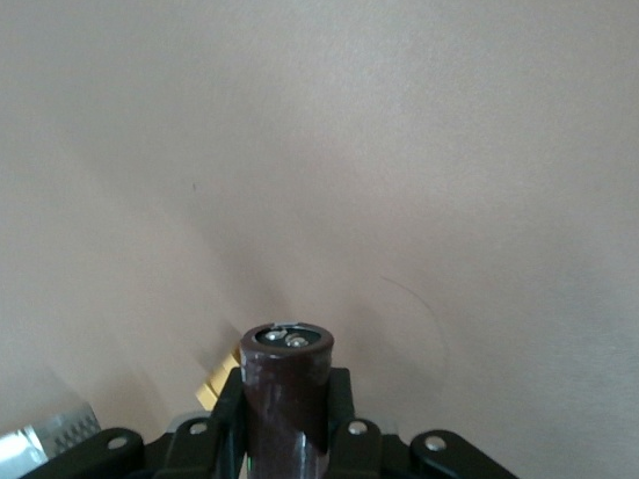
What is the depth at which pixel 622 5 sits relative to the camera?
0.615 ft

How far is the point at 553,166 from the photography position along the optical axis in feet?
0.664

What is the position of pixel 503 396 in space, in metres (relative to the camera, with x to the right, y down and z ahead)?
(0.092, 0.078, 0.223)

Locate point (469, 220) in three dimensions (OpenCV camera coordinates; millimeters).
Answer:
(71, -9, 214)

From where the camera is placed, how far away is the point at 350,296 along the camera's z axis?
0.232m

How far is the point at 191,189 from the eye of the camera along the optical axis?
9.57 inches

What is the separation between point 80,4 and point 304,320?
8.29 inches

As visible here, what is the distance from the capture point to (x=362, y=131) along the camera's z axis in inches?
8.62

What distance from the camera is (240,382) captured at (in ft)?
0.485

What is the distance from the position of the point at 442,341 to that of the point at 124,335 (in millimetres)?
184

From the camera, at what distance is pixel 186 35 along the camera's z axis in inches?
9.10

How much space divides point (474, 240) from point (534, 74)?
0.078 m

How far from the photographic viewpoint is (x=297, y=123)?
0.225 meters

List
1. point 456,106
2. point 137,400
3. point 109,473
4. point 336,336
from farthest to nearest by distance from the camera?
point 137,400, point 336,336, point 456,106, point 109,473

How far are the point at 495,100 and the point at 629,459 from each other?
182 mm

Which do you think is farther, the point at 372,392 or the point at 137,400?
the point at 137,400

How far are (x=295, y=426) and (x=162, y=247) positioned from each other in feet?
0.492

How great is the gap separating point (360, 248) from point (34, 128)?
20.3 centimetres

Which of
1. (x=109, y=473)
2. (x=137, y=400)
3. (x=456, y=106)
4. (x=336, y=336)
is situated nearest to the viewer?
(x=109, y=473)

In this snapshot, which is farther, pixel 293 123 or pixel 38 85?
pixel 38 85

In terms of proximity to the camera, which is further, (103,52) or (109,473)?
(103,52)

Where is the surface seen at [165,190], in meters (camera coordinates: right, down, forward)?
(-0.085, -0.027, 0.247)

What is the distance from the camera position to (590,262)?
0.205 meters
